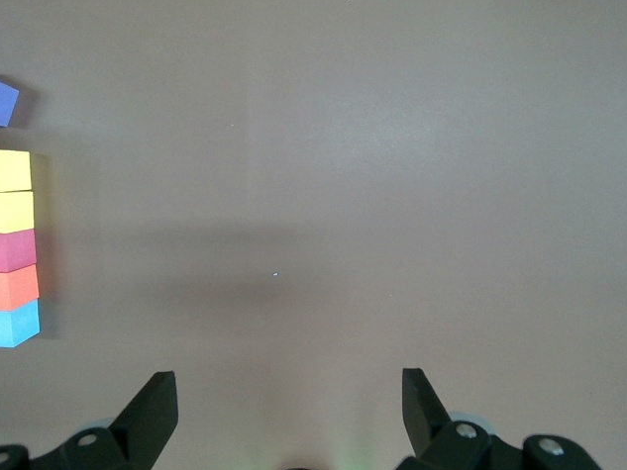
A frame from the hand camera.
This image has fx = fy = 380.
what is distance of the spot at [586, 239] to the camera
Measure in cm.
I'd say 62.1 cm.
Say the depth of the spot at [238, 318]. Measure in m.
It's roughly 0.650 m from the lens.
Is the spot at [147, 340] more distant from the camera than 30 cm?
Yes
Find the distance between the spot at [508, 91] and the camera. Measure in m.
0.585 m or so.
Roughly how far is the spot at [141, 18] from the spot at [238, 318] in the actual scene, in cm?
It comes to 49.2 cm.
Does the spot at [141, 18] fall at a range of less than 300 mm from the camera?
No
